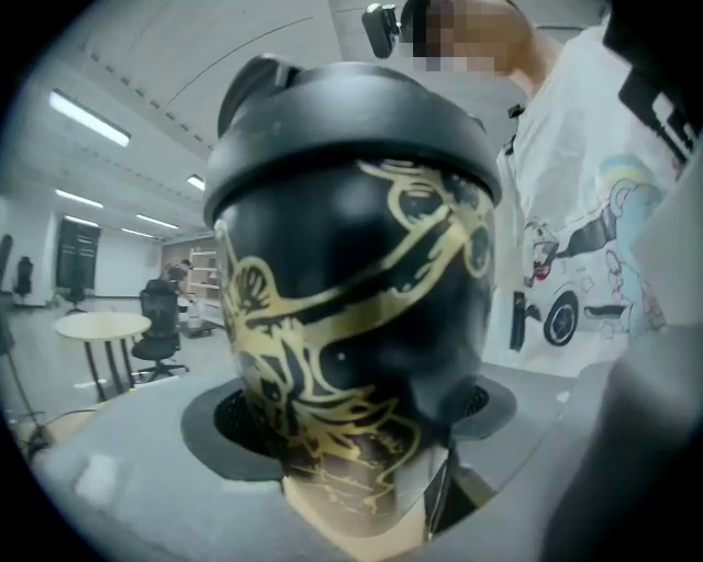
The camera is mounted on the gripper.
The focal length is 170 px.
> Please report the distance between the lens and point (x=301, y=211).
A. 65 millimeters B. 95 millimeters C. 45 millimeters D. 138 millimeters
C
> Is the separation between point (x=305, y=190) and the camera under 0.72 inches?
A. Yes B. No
B
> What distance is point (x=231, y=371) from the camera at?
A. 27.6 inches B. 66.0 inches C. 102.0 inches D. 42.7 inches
B
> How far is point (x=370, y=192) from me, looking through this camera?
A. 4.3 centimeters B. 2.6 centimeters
A
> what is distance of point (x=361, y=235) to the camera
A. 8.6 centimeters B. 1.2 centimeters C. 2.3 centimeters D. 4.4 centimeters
D
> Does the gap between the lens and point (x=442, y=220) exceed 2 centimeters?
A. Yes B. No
A
